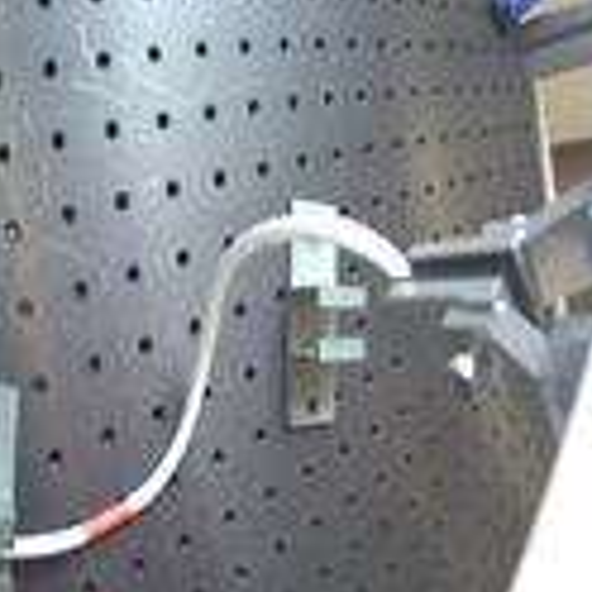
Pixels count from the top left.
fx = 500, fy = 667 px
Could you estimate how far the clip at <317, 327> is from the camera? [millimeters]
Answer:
The range from the camera to the clip at <317, 327> is 259 mm.
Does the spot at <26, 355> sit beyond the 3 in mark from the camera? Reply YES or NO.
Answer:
YES
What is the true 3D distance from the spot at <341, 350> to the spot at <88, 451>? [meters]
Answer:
distance from the spot at <341, 350> to the spot at <88, 451> is roughly 0.122 m
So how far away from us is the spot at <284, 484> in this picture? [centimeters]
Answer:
From where the picture was taken, the spot at <284, 484> is about 25.6 cm away.
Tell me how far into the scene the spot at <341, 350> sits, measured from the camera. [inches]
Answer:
Seen from the camera, the spot at <341, 350> lies at a depth of 9.5 in.
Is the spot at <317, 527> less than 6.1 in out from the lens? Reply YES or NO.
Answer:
NO
